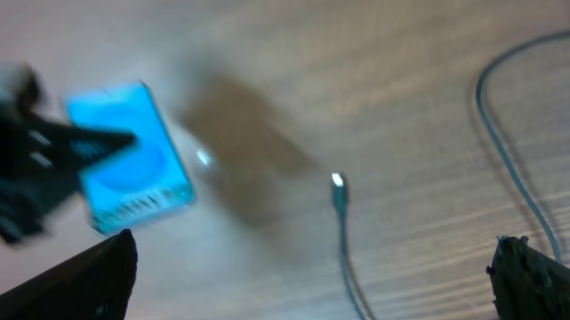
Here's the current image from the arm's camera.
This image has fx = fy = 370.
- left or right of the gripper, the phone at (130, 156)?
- left
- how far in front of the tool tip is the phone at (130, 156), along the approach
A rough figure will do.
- approx. 18 cm
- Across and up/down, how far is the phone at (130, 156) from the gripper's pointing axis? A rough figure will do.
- left: 15 cm, then down: 8 cm
